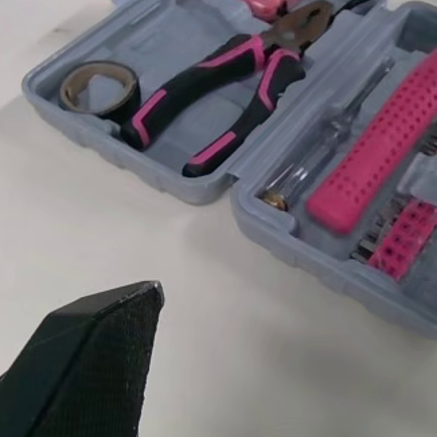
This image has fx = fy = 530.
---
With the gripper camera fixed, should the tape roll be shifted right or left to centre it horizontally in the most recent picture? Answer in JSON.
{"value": "right"}
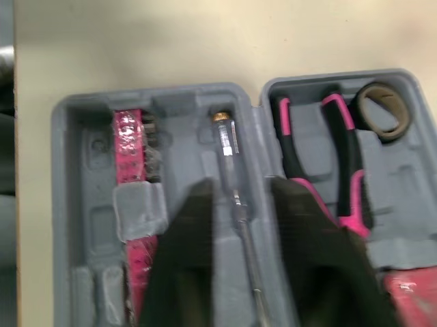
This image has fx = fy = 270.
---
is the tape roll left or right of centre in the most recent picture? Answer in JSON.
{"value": "right"}
